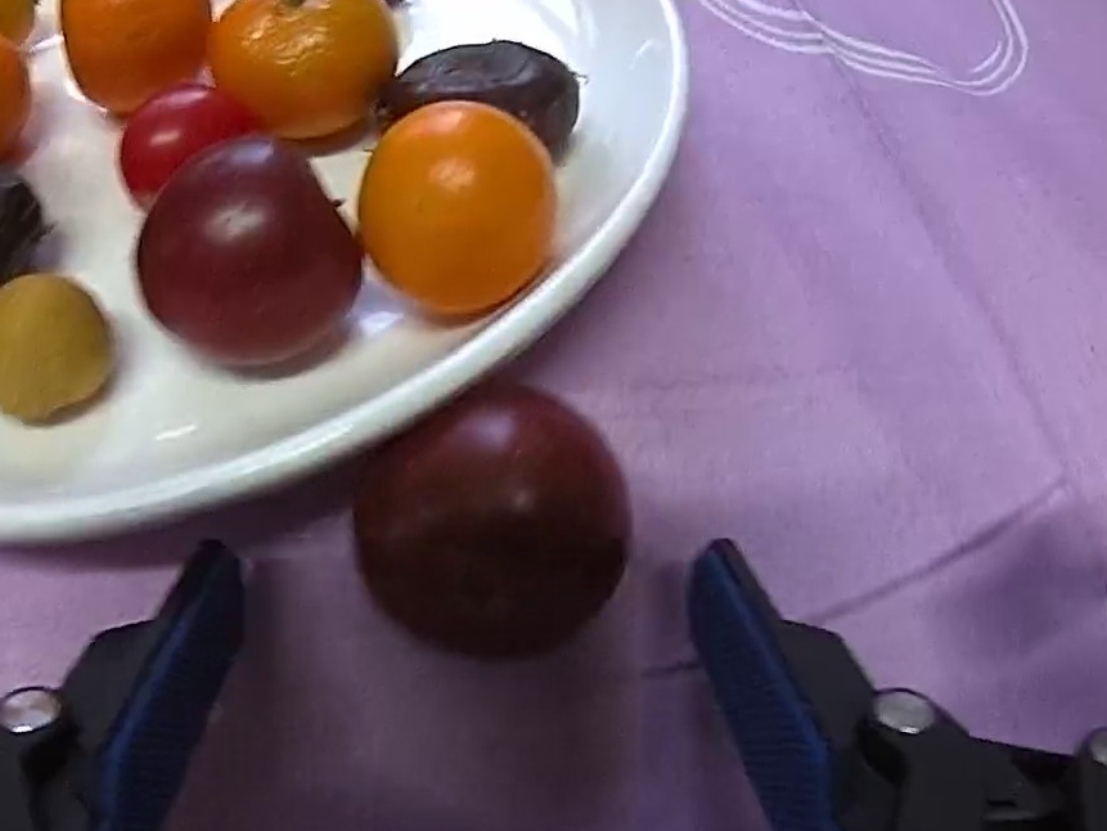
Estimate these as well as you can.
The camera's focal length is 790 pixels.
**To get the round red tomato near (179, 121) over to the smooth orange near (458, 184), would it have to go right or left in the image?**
Right.

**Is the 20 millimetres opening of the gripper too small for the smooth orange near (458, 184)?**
Yes.

